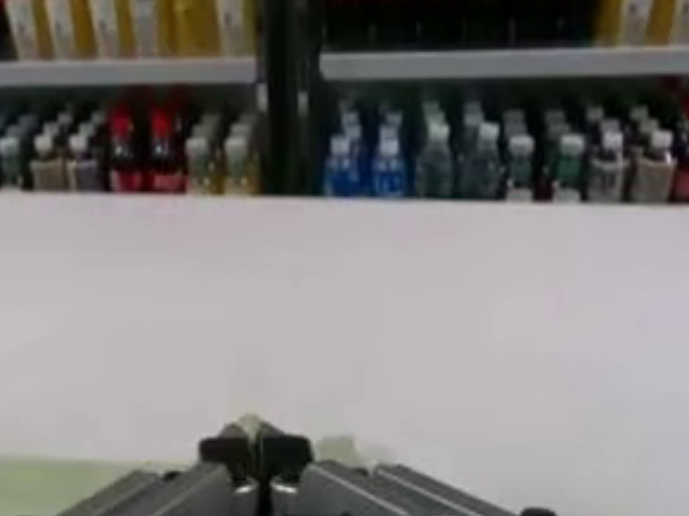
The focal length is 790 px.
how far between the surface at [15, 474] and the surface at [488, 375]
10.3 inches
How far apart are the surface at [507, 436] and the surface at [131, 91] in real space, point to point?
50.3 inches
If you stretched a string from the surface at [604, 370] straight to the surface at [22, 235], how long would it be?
16.6 inches
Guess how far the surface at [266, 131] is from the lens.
49.8 inches
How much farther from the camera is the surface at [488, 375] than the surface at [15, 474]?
3.2 inches
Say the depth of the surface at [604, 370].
18.1 inches
